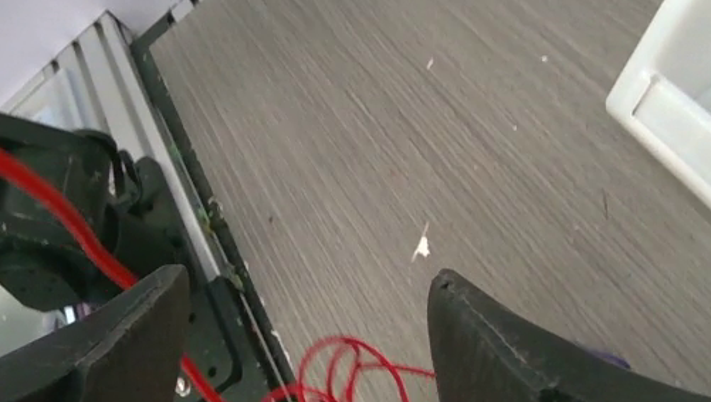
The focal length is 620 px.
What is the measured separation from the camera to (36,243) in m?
0.282

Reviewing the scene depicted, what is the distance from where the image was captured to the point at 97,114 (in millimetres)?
526

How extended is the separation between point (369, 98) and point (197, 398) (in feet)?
0.700

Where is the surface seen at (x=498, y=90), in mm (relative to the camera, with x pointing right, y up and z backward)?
(82, 64, -360)

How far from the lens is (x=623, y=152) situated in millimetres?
313

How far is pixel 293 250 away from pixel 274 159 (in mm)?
71

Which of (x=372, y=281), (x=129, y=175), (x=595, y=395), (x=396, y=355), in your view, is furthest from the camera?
(x=129, y=175)

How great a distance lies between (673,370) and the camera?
0.869 feet

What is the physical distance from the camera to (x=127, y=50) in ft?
1.852

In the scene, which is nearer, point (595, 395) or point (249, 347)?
point (595, 395)

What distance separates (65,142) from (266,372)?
0.551 feet

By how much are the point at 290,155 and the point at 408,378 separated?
0.556 ft

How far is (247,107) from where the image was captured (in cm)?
44.8

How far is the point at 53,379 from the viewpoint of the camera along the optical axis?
0.249ft

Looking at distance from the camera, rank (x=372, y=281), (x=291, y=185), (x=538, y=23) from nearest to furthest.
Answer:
(x=372, y=281), (x=538, y=23), (x=291, y=185)

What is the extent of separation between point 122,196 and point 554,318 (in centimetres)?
31.0

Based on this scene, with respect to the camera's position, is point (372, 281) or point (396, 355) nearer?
point (396, 355)

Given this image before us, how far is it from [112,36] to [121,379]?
54.3 centimetres

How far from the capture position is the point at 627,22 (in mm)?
341

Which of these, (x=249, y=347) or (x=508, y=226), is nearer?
(x=508, y=226)

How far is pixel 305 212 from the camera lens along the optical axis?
38.4 centimetres

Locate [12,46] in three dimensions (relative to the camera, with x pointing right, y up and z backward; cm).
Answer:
(-33.0, 14.9, -56.8)

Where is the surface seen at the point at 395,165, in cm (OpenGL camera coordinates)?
(2.3, 2.1, -37.0)
